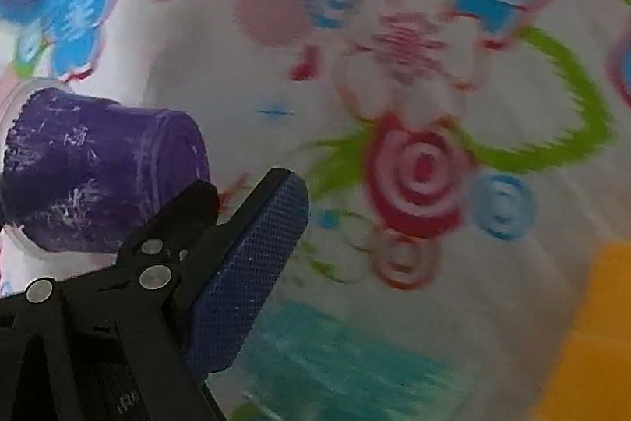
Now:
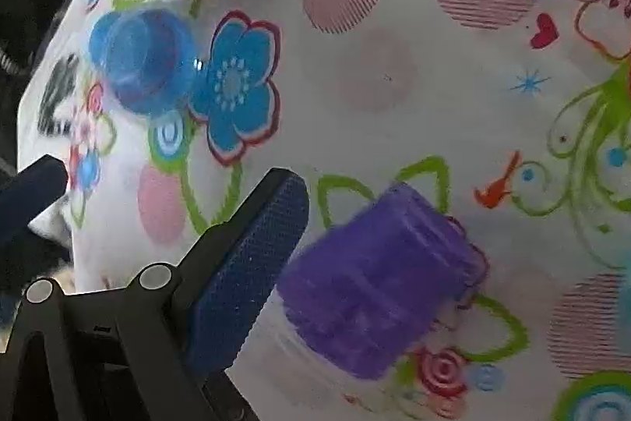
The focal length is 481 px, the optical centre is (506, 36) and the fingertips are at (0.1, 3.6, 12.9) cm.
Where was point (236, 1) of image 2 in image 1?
out of view
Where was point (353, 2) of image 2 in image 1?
out of view
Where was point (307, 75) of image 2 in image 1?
[124, 32]
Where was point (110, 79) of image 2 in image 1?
out of view
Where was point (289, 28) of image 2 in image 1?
out of view
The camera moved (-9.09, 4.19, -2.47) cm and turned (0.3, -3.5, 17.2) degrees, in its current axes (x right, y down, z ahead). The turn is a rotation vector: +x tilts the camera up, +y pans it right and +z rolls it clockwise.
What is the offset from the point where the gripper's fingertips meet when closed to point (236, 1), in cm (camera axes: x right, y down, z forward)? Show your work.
In image 1: out of view, so can't triangulate
Estimated depth ≈ 28.3 cm
Right of the camera ≈ -18.0 cm
Down from the camera ≈ -2.3 cm
Offset = (right, down, depth) − fingertips = (-18.0, -2.3, 28.3) − (0.1, 3.6, 12.9) = (-18.1, -5.9, 15.4) cm
Between the fingers? no
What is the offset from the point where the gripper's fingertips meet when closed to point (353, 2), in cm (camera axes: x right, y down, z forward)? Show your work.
In image 1: out of view, so can't triangulate
Estimated depth ≈ 26.4 cm
Right of the camera ≈ -8.8 cm
Down from the camera ≈ -1.9 cm
Offset = (right, down, depth) − fingertips = (-8.8, -1.9, 26.4) − (0.1, 3.6, 12.9) = (-8.9, -5.5, 13.5) cm
Between the fingers? no
